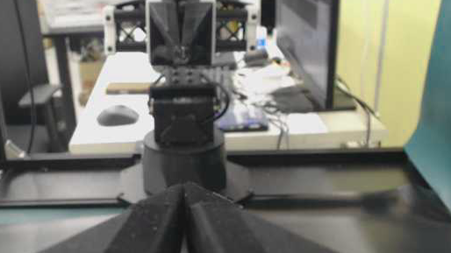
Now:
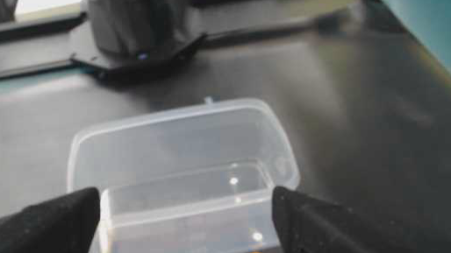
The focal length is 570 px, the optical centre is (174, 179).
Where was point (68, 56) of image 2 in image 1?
[115, 195]
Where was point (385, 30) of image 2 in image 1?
[434, 217]
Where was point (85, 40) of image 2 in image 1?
[134, 182]
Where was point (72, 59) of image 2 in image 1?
[119, 199]
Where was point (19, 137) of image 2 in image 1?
out of view
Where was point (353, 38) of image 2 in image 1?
[401, 221]
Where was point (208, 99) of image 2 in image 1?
out of view
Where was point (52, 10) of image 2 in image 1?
[105, 146]
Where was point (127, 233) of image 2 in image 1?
out of view
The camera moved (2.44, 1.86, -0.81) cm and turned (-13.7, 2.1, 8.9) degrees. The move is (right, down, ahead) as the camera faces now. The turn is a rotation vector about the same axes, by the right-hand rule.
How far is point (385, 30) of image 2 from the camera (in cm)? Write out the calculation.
In image 1: (434, 217)
Lens distortion: small
With the camera's turn undone = (434, 217) rotated by (13.7, -2.1, -8.9) degrees = (406, 41)
Disparity in x = 406 - 385 = 21 px
Pixels from centre = 406 - 174 = 232 px
Depth = (focal length * move right - pixels from centre * move ahead) / disparity = (570 * 2.44 - 232 * (-0.81)) / 21 = (1390.8 - (-187.92)) / 21 = 1578.72 / 21 = 75.2 cm
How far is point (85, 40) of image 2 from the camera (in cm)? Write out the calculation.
In image 1: (134, 182)
Lens distortion: small
With the camera's turn undone = (134, 182) rotated by (13.7, -2.1, -8.9) degrees = (102, 52)
Disparity in x = 102 - 85 = 17 px
Pixels from centre = 102 - 174 = -72 px
Depth = (focal length * move right - pixels from centre * move ahead) / disparity = (570 * 2.44 - (-72) * (-0.81)) / 17 = (1390.8 - 58.32) / 17 = 1332.48 / 17 = 78.4 cm
